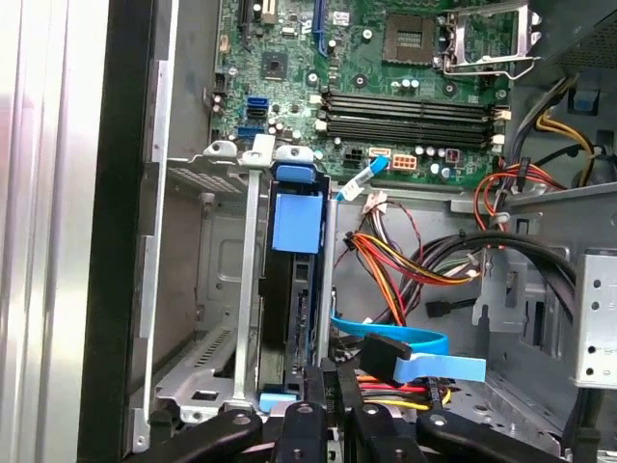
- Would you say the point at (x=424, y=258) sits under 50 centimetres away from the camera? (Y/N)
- Y
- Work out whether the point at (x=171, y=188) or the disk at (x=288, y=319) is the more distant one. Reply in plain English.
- The point at (x=171, y=188) is further.
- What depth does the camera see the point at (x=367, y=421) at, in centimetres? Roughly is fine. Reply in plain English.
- Close to 10 centimetres.
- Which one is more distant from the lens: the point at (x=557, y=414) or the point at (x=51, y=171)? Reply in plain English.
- The farther one is the point at (x=51, y=171).
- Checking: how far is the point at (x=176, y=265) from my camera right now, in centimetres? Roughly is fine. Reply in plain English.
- That's 26 centimetres.
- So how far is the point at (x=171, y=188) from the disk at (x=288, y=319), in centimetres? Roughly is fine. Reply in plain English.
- I'd say 12 centimetres.
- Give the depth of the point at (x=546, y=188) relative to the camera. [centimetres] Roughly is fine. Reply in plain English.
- It's about 27 centimetres away.
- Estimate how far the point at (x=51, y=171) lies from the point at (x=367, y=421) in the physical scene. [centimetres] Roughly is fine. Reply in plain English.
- Straight line: 35 centimetres.
